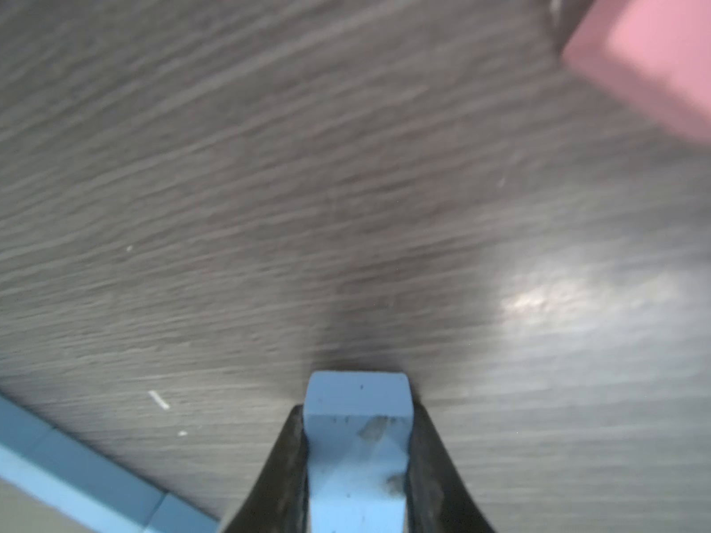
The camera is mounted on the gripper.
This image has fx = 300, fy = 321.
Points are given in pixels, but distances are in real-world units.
1. How far is the point at <161, 476> to the point at <535, 201>? Roughly is fine.
It comes to 7 inches.
2. Need depth of the point at <93, 393> from the camera. Roughly is fine.
Close to 5 inches.
3. How far into the scene is the point at <55, 447>, counting from the camera? Roughly is fine.
Around 5 inches.
4. What's the camera depth reading for the point at <30, 227>? Roughly is fine.
4 inches from the camera.
5. Find the distance between the point at <161, 476> and the camera. Roughly is fine.
5 inches.
6. What's the distance between the point at <93, 393> and the point at <497, 425>? Roughly is fine.
The distance is about 6 inches.
7. The point at <269, 350> is how far from the camera? Roughly is fine.
That's 4 inches.
